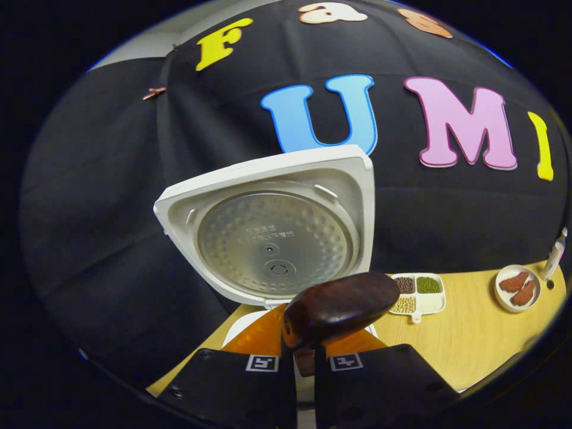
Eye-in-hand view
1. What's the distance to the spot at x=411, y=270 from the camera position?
Roughly 0.529 m.
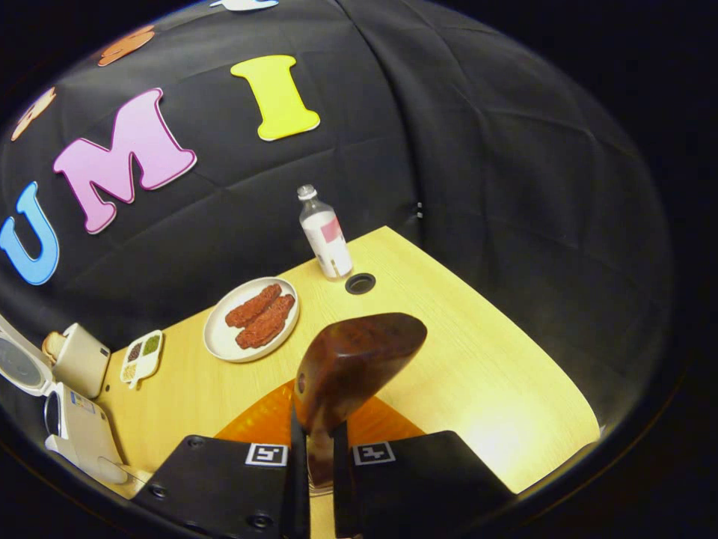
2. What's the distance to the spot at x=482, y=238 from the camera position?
Roughly 0.728 m.
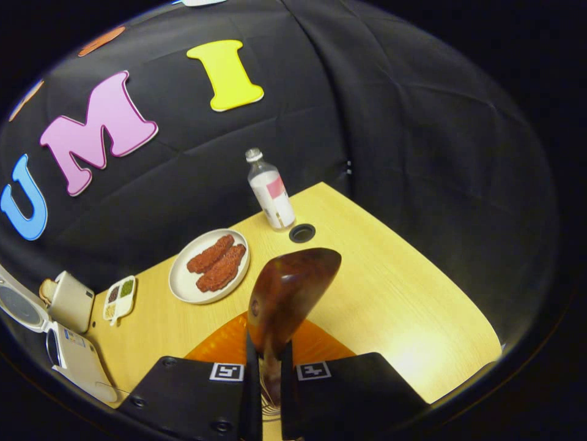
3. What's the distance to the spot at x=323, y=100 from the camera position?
Roughly 0.600 m.
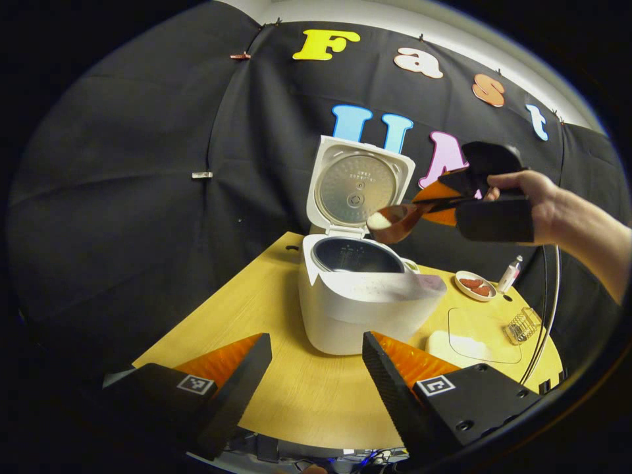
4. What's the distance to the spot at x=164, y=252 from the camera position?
Roughly 0.664 m.
